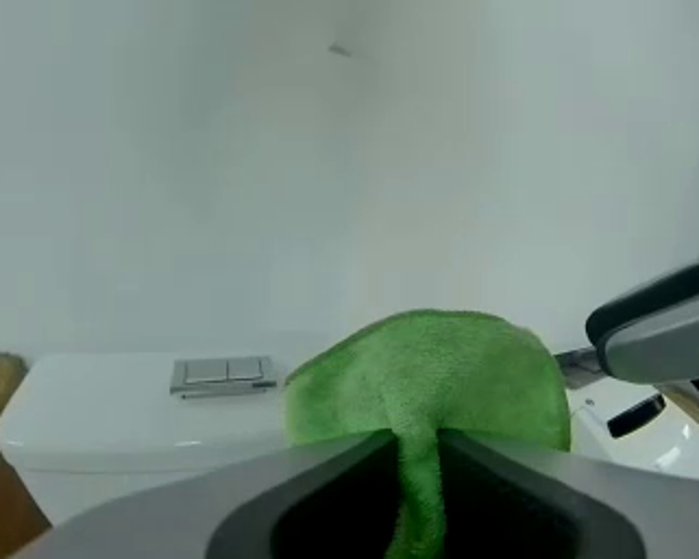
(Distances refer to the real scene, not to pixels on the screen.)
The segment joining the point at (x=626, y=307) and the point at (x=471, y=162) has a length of 0.36 metres.
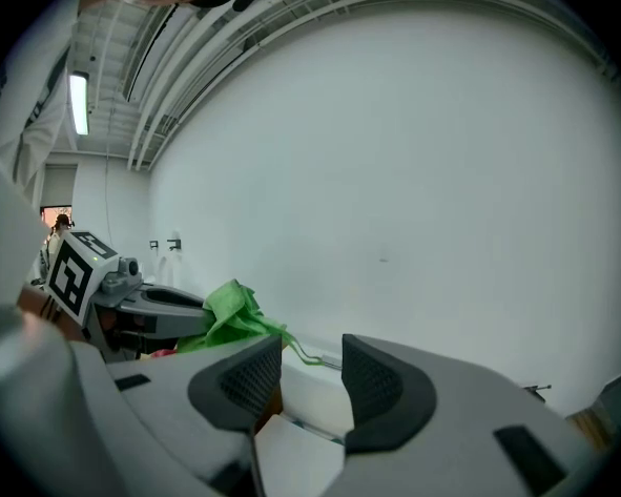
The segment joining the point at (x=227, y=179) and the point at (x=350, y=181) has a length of 0.76 metres.
